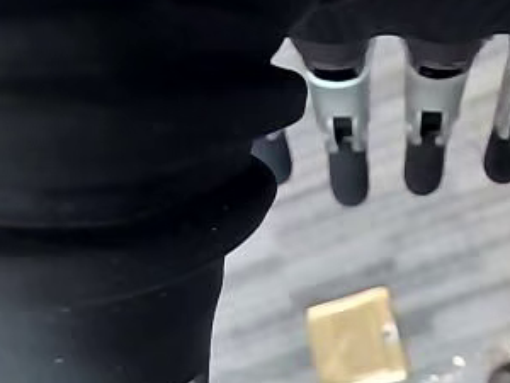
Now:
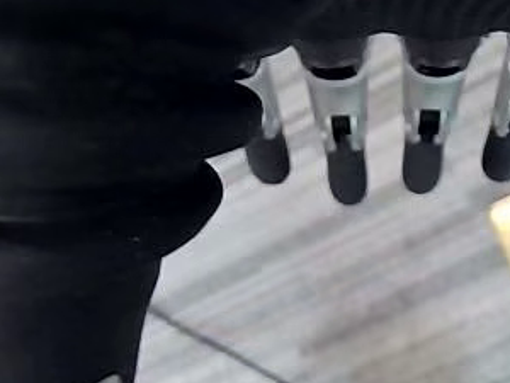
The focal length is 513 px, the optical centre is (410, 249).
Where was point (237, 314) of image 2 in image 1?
hidden
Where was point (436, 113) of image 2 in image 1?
on the gripper
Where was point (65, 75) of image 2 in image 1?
on the gripper
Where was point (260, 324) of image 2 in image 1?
out of view
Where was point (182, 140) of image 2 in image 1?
on the gripper
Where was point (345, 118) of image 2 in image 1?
on the gripper
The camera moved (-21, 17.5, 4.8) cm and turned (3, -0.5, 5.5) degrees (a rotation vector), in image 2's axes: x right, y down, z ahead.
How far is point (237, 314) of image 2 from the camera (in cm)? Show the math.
Same point in image 1: hidden, so can't triangulate
Depth ≈ 68.5 cm
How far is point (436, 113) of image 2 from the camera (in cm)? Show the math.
Same point in image 1: it moves with the camera, so can't triangulate
Depth ≈ 14.0 cm
